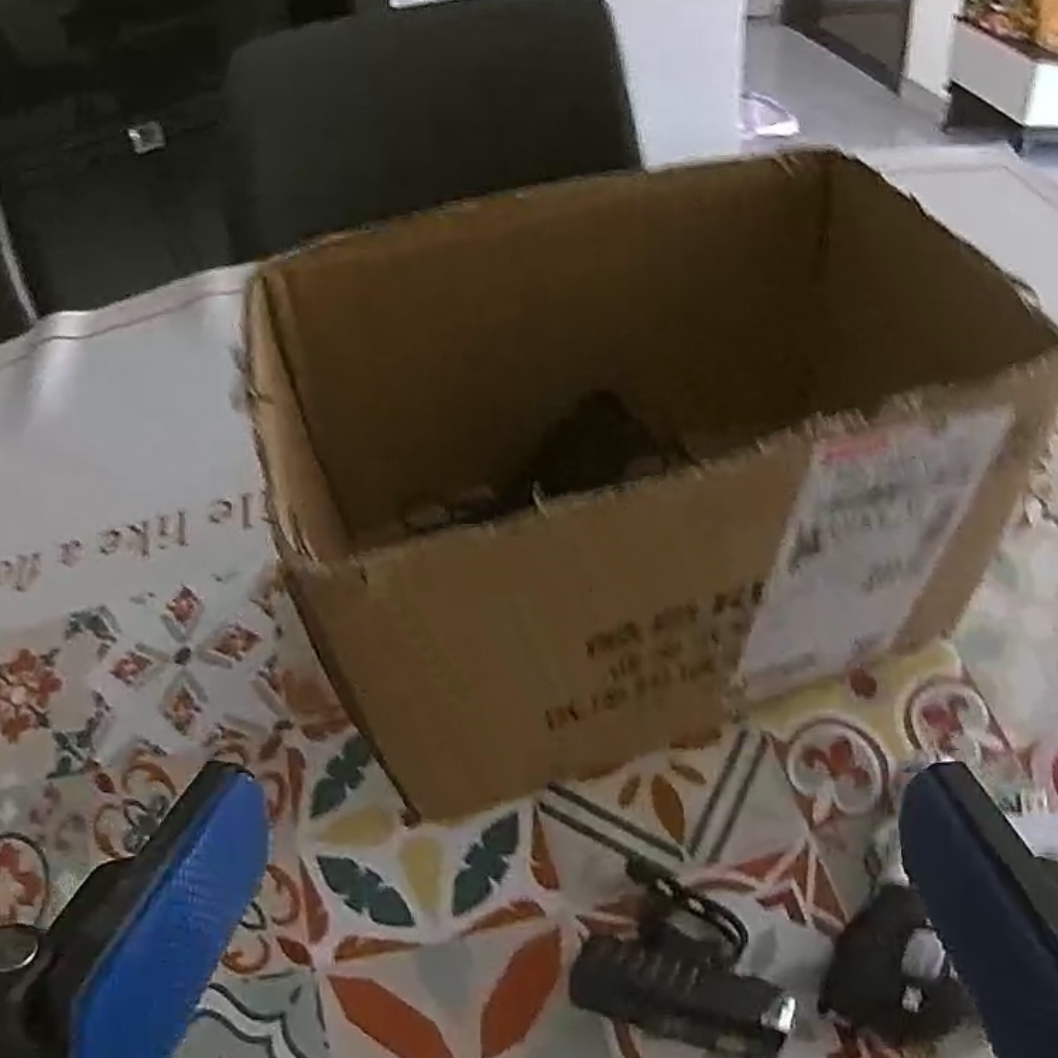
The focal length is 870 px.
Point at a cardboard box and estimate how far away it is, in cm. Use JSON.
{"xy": [903, 464], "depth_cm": 23.3}
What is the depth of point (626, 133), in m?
0.737
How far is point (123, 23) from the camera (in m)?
1.115
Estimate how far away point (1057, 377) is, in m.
0.233
